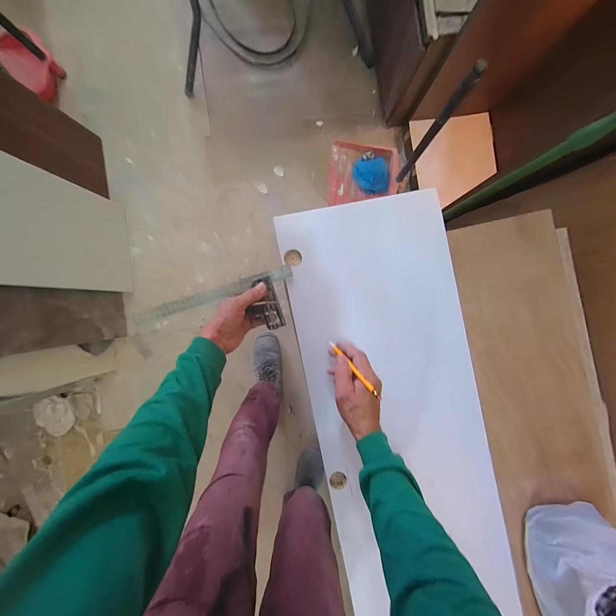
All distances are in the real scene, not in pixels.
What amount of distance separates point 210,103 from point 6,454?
5.349ft

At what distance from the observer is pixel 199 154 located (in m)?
1.129

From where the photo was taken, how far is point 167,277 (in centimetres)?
107.9

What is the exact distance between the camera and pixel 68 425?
1056 millimetres

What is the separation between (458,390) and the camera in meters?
0.556

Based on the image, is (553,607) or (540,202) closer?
(553,607)

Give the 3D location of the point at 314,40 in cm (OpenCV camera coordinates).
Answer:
(2.9, -113.5, 116.0)

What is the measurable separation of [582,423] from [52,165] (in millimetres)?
1622

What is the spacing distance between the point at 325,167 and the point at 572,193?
0.806 meters

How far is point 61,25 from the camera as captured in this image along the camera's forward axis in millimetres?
1075

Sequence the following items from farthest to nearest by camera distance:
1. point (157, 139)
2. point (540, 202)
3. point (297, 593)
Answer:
point (157, 139) → point (540, 202) → point (297, 593)

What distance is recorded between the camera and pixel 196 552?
44.2cm

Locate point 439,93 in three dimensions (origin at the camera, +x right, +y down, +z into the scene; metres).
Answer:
(0.453, -0.738, 0.941)

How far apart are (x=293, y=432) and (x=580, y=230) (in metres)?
1.115

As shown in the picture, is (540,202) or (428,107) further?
(428,107)

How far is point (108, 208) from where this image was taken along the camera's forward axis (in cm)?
102.2

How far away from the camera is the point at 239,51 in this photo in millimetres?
1137

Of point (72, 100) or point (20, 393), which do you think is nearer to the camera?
point (20, 393)

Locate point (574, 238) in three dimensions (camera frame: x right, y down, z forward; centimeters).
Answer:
(68.4, -17.8, 70.1)

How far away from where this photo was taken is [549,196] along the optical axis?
740 mm

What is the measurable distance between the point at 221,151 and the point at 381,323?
1.009m

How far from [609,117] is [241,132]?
1.115m

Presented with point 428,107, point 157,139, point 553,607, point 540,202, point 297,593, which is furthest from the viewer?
point 157,139
